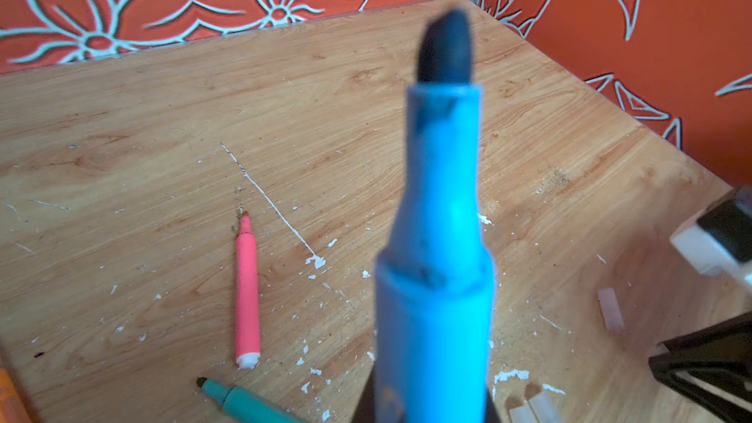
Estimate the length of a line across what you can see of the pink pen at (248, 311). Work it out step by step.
Physical span ≈ 11.8 cm
Edge pixels: (248, 215), (248, 368)
Span in pixels = 368 - 215 = 153 px
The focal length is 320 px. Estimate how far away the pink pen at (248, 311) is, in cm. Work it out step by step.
Depth = focal length · physical span / span in pixels = 320 · 11.8 / 153 = 24.7 cm
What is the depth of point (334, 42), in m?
0.507
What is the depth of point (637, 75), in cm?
58.9
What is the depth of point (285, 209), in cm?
31.4
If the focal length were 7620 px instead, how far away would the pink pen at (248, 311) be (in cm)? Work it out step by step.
Depth = focal length · physical span / span in pixels = 7620 · 11.8 / 153 = 587.7 cm
